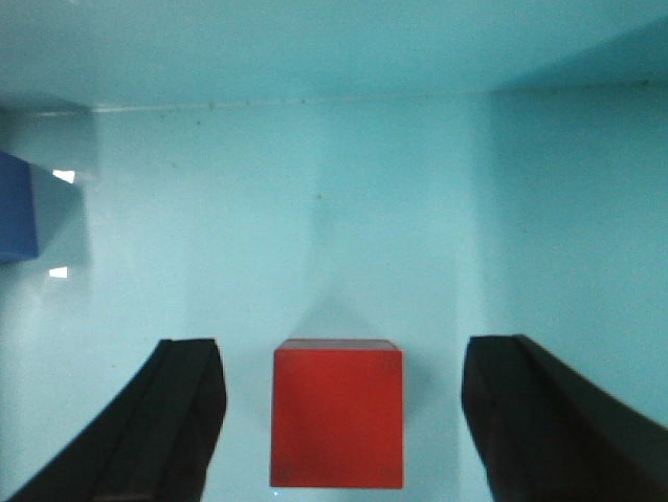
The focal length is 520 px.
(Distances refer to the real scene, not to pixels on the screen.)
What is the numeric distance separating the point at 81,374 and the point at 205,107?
0.344ft

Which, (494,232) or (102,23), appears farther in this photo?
(494,232)

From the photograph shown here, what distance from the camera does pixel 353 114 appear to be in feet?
0.623

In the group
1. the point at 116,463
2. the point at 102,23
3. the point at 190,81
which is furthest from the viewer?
the point at 190,81

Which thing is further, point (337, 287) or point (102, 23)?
point (337, 287)

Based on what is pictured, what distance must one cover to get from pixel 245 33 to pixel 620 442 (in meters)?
0.135

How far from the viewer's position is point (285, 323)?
0.601ft

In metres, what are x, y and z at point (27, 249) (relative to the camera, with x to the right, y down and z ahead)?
(-0.107, 0.000, 0.182)

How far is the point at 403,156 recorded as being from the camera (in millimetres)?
188

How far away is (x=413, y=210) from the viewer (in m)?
0.186

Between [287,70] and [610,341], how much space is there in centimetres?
14.5

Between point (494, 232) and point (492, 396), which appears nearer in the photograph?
point (492, 396)

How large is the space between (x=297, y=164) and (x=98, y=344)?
9.5 cm

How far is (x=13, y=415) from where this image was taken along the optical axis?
0.599ft

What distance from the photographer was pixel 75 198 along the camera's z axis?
0.188 m

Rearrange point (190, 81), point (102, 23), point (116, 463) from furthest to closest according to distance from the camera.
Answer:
point (190, 81), point (102, 23), point (116, 463)

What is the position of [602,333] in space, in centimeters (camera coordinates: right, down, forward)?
(9.4, 2.9, 18.3)

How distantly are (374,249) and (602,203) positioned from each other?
0.275ft

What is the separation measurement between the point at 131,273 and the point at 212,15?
0.094 m

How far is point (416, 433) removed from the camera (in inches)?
7.07

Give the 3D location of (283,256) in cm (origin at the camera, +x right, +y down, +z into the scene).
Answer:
(-1.8, 0.2, 18.5)

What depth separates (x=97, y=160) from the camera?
189 millimetres

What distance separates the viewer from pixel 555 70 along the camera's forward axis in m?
0.179
